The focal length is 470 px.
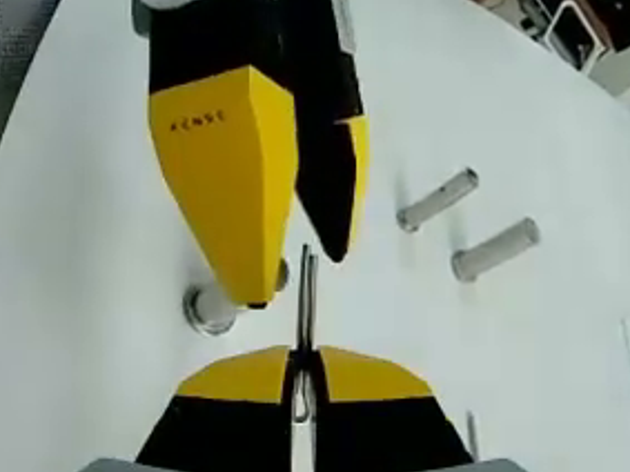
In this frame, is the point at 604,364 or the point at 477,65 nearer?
the point at 604,364

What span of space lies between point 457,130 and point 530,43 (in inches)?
14.14

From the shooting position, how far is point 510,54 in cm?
55.4

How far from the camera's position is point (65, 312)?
0.607ft

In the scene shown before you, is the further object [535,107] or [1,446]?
[535,107]

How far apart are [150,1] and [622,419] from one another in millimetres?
510

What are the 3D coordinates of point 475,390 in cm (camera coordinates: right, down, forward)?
(10.6, 10.6, 29.0)

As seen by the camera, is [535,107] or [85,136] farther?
[535,107]

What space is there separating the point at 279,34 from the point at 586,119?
0.677 meters

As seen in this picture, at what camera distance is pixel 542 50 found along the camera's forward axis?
64.5 centimetres

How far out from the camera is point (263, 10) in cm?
9.5

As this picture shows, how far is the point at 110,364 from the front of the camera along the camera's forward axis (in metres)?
0.187

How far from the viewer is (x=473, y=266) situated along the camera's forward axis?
31.3 centimetres

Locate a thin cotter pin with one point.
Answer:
(303,303)

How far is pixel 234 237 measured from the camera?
0.357 feet

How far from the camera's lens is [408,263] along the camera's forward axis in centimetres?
30.3

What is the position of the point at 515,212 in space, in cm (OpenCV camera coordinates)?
(17.9, -1.5, 39.6)
